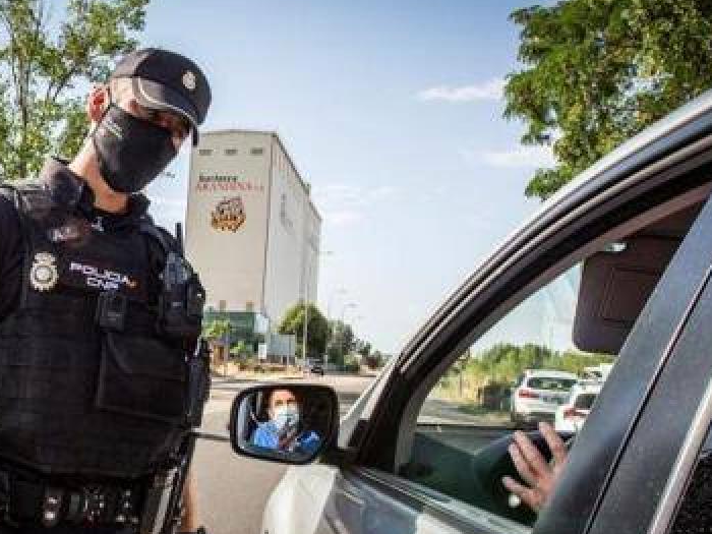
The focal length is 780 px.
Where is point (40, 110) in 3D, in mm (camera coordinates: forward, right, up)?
(21072, -8845, 4384)

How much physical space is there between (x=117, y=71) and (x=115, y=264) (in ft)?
2.57

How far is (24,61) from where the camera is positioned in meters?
21.1

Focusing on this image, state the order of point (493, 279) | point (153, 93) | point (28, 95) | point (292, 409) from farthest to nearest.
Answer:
1. point (28, 95)
2. point (153, 93)
3. point (292, 409)
4. point (493, 279)

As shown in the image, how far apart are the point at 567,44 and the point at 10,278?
1120 centimetres

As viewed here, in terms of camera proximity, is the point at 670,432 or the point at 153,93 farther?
the point at 153,93

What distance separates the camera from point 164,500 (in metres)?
2.35

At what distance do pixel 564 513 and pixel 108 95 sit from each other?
2.04 m

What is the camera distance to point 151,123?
238cm

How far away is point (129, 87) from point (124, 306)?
77 centimetres

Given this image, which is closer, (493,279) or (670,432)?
(670,432)

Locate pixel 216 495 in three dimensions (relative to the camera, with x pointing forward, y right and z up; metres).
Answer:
(7.40, -1.36, -2.21)

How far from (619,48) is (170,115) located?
8.92 m

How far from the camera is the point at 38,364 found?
1.87 m

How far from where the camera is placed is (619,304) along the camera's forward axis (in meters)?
1.74

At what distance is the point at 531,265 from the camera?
4.53 ft

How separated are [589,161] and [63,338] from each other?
10.5 meters

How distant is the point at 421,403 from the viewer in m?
1.76

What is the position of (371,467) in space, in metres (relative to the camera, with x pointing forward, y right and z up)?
(1.77, 0.03, -0.46)

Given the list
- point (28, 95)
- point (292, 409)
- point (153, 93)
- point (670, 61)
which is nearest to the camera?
point (292, 409)

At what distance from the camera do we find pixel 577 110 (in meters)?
11.1

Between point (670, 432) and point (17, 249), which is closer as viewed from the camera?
point (670, 432)

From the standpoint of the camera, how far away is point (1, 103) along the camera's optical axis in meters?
20.7
